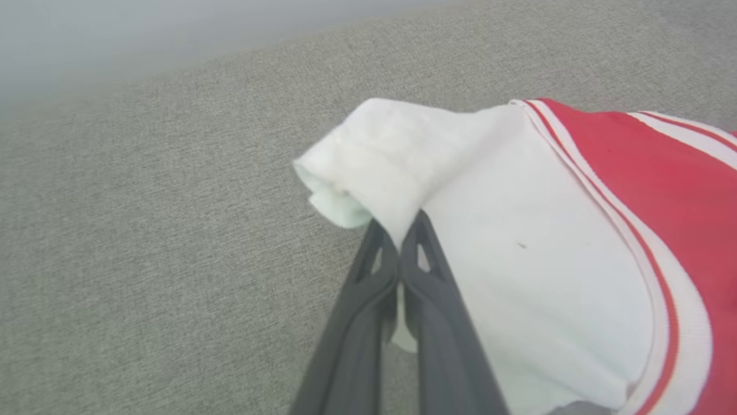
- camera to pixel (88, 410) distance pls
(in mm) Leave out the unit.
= 172
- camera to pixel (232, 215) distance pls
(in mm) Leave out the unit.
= 209
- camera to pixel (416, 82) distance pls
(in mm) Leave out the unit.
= 249
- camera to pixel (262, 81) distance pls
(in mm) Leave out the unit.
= 257
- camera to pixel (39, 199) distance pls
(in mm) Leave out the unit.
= 222
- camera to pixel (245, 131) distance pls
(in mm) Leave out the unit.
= 236
